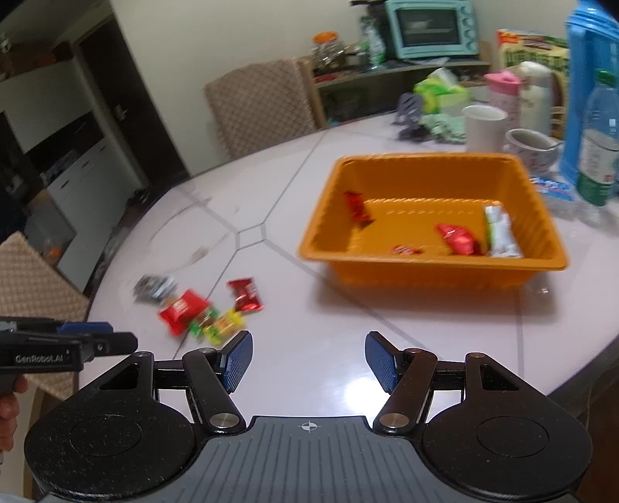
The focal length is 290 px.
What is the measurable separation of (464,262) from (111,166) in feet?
10.626

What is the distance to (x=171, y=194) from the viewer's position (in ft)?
2.257

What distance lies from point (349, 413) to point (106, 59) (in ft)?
11.487

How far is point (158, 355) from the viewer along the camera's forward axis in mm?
332

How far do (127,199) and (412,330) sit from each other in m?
3.217

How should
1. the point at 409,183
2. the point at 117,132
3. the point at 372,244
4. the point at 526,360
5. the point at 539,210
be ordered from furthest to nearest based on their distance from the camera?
the point at 117,132, the point at 409,183, the point at 372,244, the point at 539,210, the point at 526,360

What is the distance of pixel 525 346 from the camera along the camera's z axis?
21.7 centimetres

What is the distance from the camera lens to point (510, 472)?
3.4 centimetres

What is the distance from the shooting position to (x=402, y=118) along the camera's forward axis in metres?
0.524

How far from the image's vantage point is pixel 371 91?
1.321 meters

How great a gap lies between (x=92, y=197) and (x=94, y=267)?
2.201 feet

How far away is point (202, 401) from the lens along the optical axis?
63 millimetres

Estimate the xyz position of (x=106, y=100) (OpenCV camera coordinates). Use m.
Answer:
(-2.193, -1.807, 2.163)

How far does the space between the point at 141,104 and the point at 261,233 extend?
299.9 cm

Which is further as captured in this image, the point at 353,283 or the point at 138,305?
the point at 138,305

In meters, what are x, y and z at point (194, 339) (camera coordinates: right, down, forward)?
(-0.146, 0.091, 0.338)

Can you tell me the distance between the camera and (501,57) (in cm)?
40.4

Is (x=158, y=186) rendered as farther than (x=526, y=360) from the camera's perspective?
Yes

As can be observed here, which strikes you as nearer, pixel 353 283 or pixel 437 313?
pixel 437 313

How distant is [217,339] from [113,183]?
2977 millimetres

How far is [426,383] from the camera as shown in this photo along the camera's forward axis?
0.231 ft

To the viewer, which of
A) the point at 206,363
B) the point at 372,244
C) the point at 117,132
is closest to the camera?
the point at 206,363

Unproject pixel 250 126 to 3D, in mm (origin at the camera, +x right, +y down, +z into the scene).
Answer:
(-267, -630, 1172)
